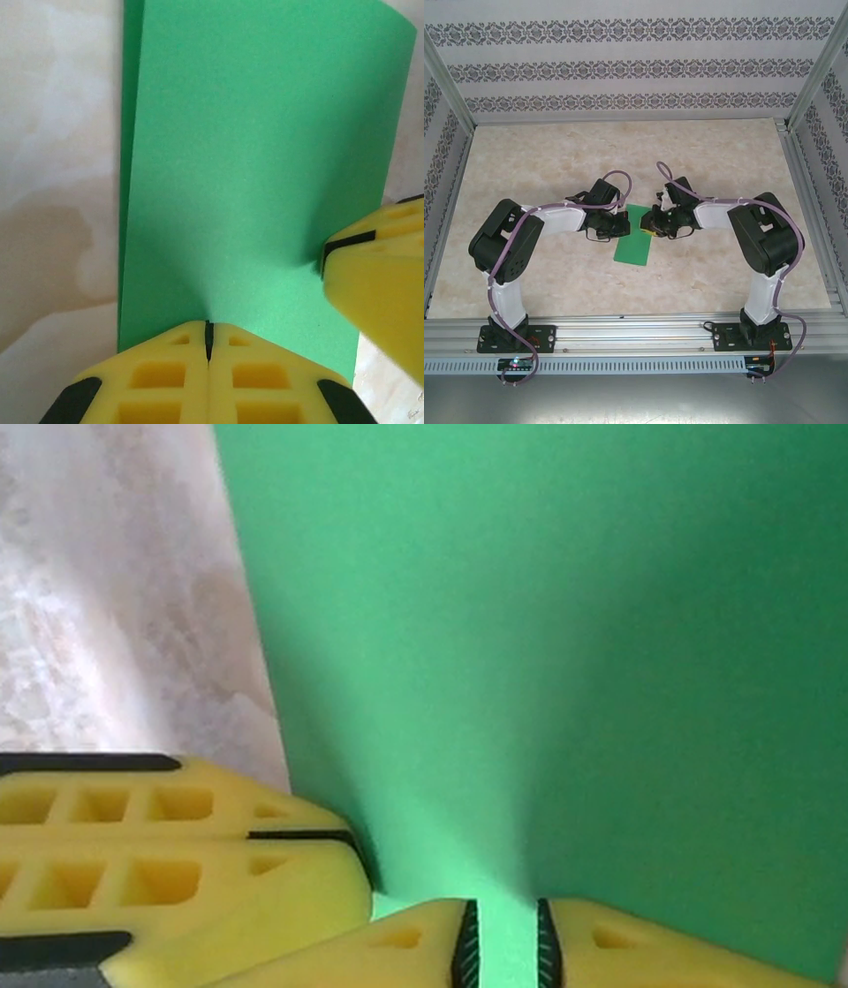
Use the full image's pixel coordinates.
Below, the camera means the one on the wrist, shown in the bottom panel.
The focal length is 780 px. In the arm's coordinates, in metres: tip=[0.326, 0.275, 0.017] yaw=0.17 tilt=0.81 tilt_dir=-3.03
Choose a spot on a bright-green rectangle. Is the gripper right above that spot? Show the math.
Bright-green rectangle: at (623, 540)
Spot straight below the gripper: (537, 915)
Gap right in the image ≈ 0.010 m
Gap up in the image ≈ 0.050 m
Image right, in the arm's axes = (cos(yaw), sin(yaw)) = (cos(0.17), sin(0.17)) = (0.986, 0.169)
Image up, in the arm's axes = (-sin(yaw), cos(yaw)) = (-0.169, 0.986)
Move = gap right · image right + gap up · image up = 0.010 · (0.986, 0.169) + 0.050 · (-0.169, 0.986) = (0.001, 0.051) m
Target = tip + move = (0.326, 0.275) + (0.001, 0.051) = (0.327, 0.326) m
Distance to move = √(0.001² + 0.051²) = 0.051 m
Lined up (within 0.02 m)? 0.051 ≥ 0.02, so no
